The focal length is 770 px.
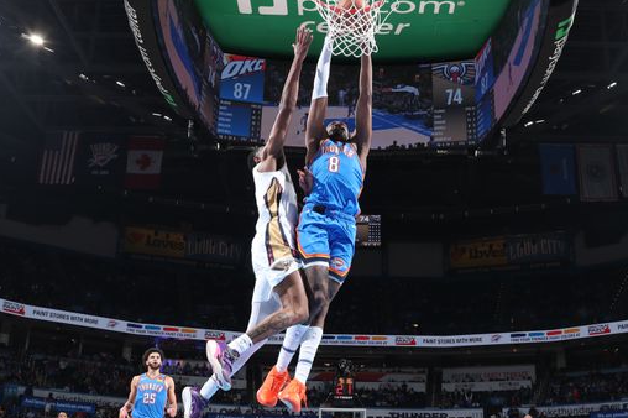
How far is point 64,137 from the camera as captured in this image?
23.9 meters

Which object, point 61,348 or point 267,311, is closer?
point 267,311

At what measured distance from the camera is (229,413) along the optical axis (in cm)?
3318

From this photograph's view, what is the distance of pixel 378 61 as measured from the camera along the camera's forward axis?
12.0m

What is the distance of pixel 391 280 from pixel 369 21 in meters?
33.7

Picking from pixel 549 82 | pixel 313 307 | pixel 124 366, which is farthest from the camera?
pixel 124 366

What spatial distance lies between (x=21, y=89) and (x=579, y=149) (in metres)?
17.6

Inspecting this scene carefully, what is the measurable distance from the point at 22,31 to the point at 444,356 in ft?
86.4

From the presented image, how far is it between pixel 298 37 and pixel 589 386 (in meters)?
31.5

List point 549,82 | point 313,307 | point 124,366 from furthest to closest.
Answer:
point 124,366, point 549,82, point 313,307

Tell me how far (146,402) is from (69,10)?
572 inches

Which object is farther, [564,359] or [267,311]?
[564,359]

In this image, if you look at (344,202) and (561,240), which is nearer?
(344,202)

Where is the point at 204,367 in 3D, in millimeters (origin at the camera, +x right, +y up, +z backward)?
(-5046, -7355, -36158)

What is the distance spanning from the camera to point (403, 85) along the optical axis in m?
11.9

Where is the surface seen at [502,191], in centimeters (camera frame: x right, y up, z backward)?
(884, 84, -3588)

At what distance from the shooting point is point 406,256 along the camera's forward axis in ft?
134

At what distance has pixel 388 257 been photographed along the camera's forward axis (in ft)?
134

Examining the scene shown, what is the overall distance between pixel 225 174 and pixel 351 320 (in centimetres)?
1074

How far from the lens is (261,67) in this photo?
39.3 ft

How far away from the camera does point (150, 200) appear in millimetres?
36739

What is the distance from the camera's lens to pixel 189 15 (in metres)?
11.0

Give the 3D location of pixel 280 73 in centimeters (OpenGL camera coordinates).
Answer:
(-52, 208, -1196)
